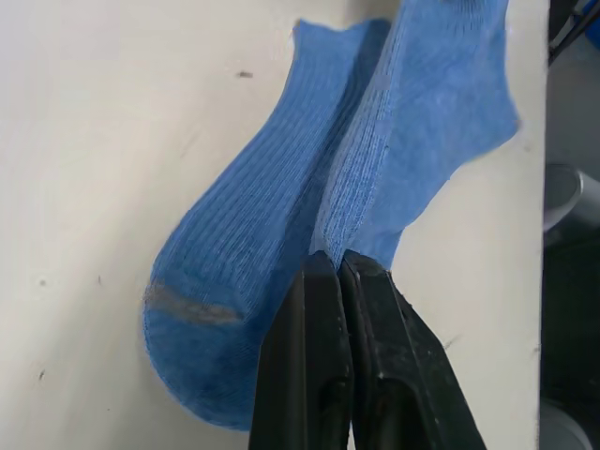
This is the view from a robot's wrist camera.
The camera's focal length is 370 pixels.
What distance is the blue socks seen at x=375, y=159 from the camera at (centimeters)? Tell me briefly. In this image, the depth of the blue socks seen at x=375, y=159 is roughly 11.5 centimeters.
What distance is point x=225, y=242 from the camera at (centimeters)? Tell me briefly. In this image, the depth of point x=225, y=242 is roughly 12.5 centimeters.
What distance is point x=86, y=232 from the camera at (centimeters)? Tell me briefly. In this image, the depth of point x=86, y=232 is roughly 13.6 centimeters.
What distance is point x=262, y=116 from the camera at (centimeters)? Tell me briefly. In this image, the depth of point x=262, y=116 is roughly 17.2 centimeters.
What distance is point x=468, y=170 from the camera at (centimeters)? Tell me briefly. In this image, the depth of point x=468, y=170 is roughly 18.3 centimeters.
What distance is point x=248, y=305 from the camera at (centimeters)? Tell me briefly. In this image, the depth of point x=248, y=305 is roughly 11.5 centimeters.
